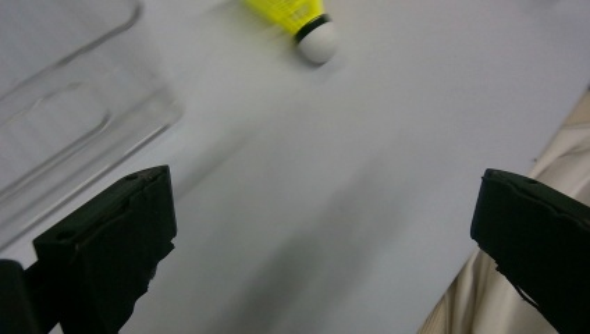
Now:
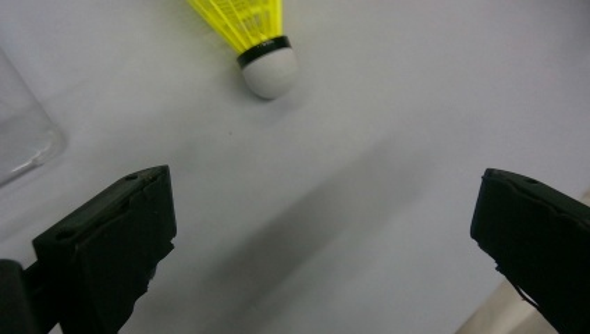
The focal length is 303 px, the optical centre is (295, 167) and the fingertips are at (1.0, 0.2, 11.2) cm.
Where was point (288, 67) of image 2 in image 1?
[331, 35]
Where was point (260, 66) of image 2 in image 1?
[311, 36]
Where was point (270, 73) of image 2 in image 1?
[319, 40]
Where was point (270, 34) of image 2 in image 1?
[314, 15]
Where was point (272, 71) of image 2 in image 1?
[320, 39]
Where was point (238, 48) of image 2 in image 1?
[293, 31]
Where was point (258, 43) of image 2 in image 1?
[306, 23]
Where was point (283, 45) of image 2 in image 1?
[325, 20]
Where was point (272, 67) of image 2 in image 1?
[319, 36]
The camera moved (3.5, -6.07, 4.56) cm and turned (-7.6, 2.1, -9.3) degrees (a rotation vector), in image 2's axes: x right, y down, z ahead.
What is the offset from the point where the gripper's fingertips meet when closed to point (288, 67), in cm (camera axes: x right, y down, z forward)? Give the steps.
Match in image 1: (331, 35)
Lens distortion: small
Corrected for the turn = (331, 35) rotated by (7.6, -2.1, 9.3) degrees = (347, -8)
Disparity in y = -8 - 67 = -75 px
Pixels from centre = -8 - 167 = -175 px
Depth = (focal length · move down - pixels from centre · move ahead) / disparity = (303 · (-6.07) - (-175) · 4.56) / (-75) = (-1839.21 - (-798)) / (-75) = -1041.21 / (-75) = 13.9 cm
Right of the camera = (x - centre x) · depth / focal length = (288 - 295) · 13.9 / 303 = -0.3 cm
Down from the camera = (y - centre y) · depth / focal length = (67 - 167) · 13.9 / 303 = -4.6 cm
From the fingertips = (right, down, depth) - fingertips = (-0.3, -4.6, 13.9) - (1.0, 0.2, 11.2) = (-1.3, -4.8, 2.7) cm
If I closed now, would that point be between the fingertips? no
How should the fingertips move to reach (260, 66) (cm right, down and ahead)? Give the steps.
Match in image 1: (311, 36)
Lens distortion: small
Corrected for the turn = (311, 36) rotated by (7.6, -2.1, 9.3) degrees = (326, -10)
Disparity in y = -10 - 66 = -76 px
Pixels from centre = -10 - 167 = -177 px
Depth = (focal length · move down - pixels from centre · move ahead) / disparity = (303 · (-6.07) - (-177) · 4.56) / (-76) = (-1839.21 - (-807.12)) / (-76) = -1032.09 / (-76) = 13.6 cm
Right of the camera = (x - centre x) · depth / focal length = (260 - 295) · 13.6 / 303 = -1.6 cm
Down from the camera = (y - centre y) · depth / focal length = (66 - 167) · 13.6 / 303 = -4.5 cm
From the fingertips = (right, down, depth) - fingertips = (-1.6, -4.5, 13.6) - (1.0, 0.2, 11.2) = (-2.6, -4.7, 2.4) cm
If I closed now, would that point be between the fingertips? no
